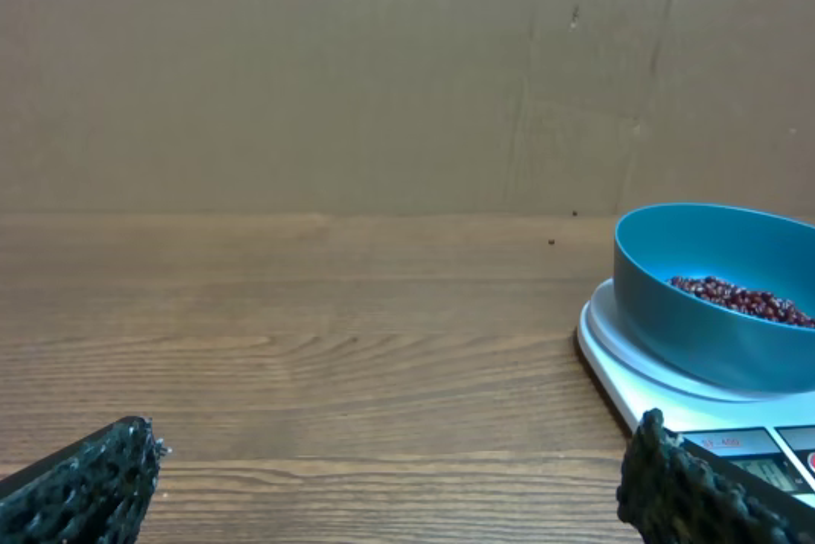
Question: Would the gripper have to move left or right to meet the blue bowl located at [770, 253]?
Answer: Pretty sure it's right.

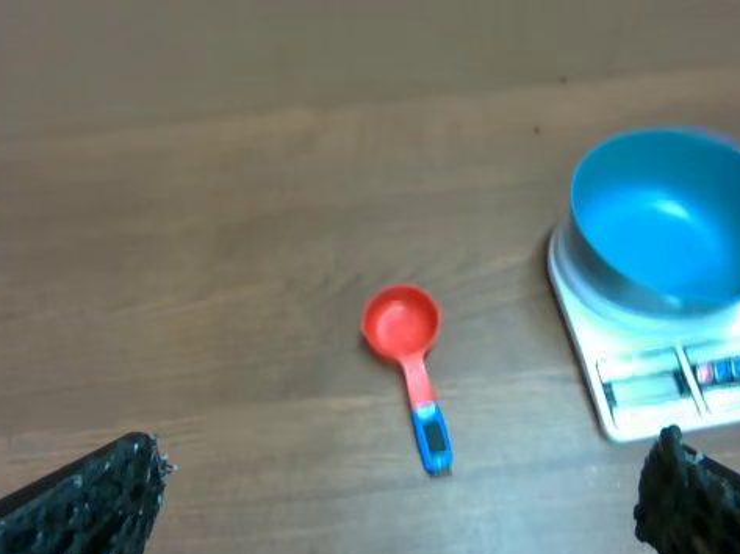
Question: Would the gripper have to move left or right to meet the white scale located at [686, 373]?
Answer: Pretty sure it's right.

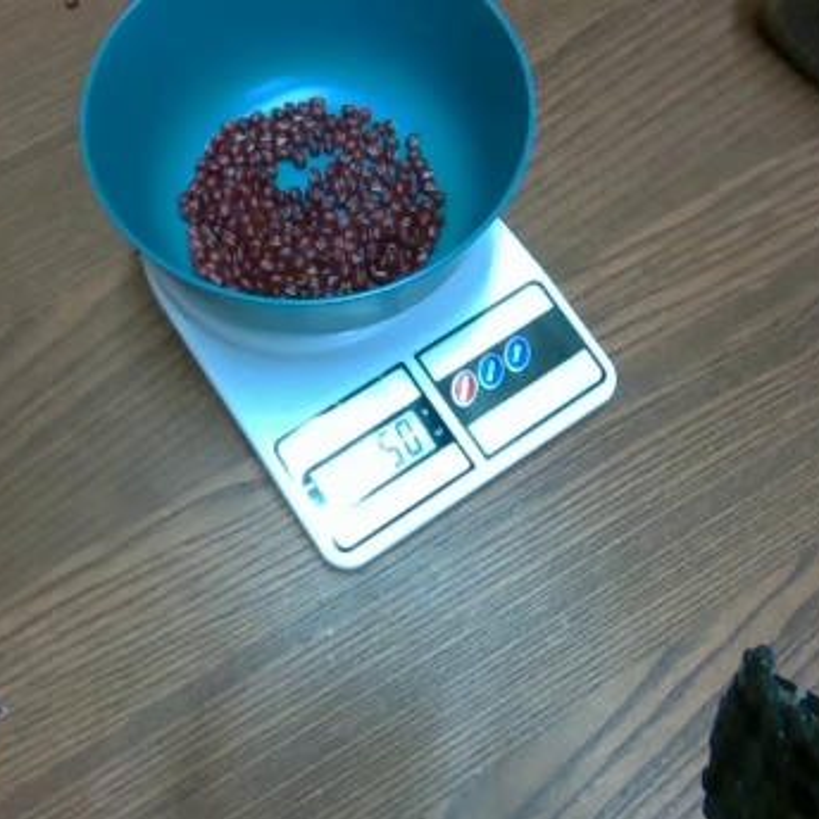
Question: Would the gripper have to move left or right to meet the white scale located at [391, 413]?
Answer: Pretty sure it's right.

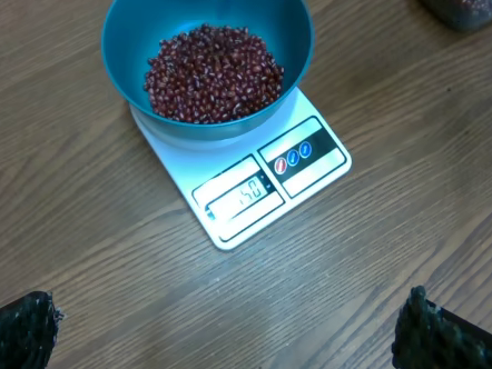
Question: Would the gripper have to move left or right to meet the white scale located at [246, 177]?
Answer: Pretty sure it's right.

